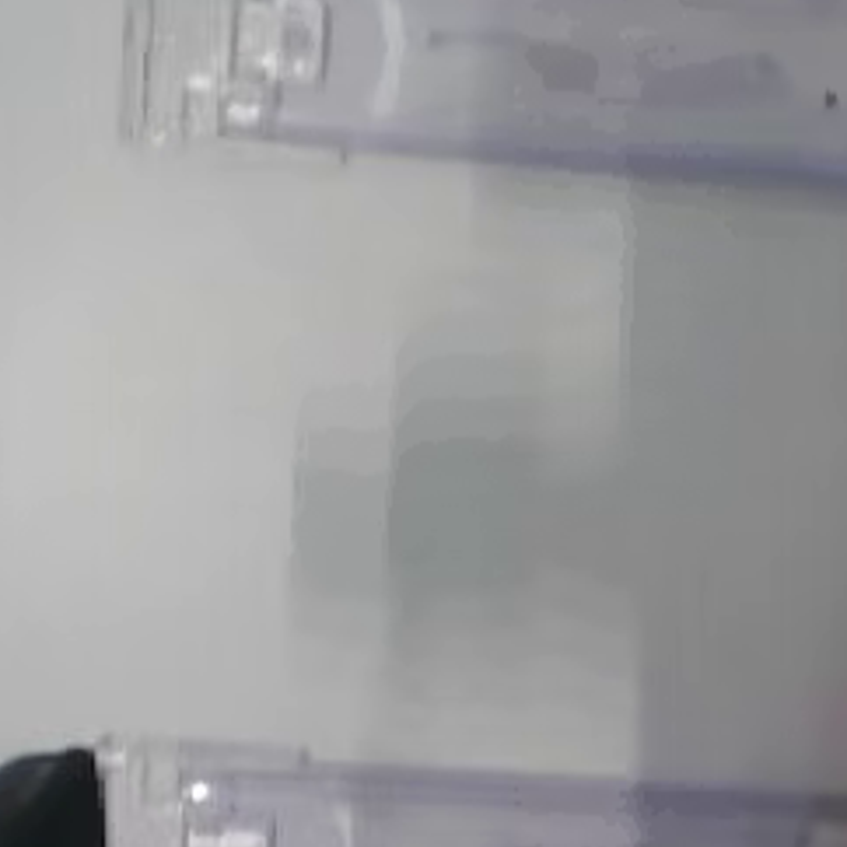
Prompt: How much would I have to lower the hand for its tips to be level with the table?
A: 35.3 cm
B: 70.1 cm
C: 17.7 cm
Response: C: 17.7 cm

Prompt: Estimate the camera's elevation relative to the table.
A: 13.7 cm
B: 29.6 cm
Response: B: 29.6 cm

